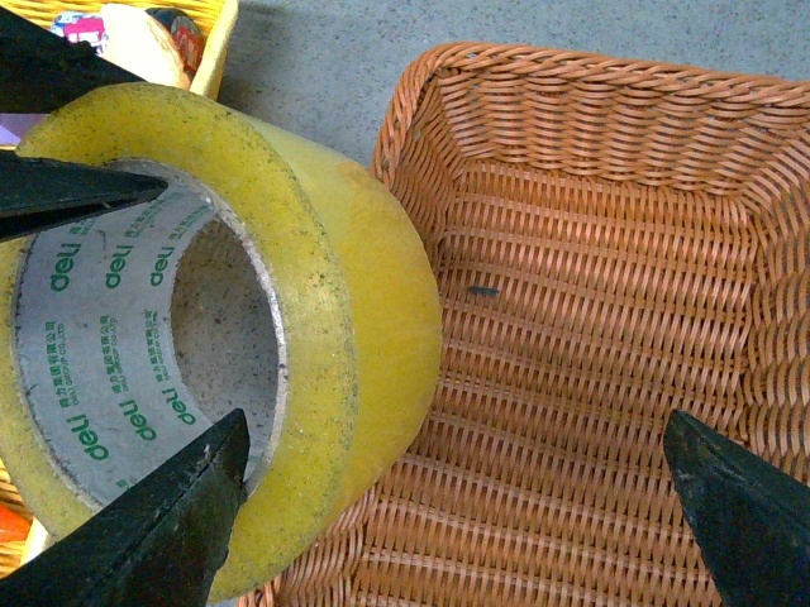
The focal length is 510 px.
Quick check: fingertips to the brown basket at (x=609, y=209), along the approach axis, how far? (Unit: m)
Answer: 0.198 meters
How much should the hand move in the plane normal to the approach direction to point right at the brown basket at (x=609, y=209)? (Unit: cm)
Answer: Right by 10.6 centimeters; down by 2.3 centimeters
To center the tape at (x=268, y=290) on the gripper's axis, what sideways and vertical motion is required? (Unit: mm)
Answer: Left by 33 millimeters; up by 26 millimeters
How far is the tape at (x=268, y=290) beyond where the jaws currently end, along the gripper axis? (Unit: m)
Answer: 0.006 meters
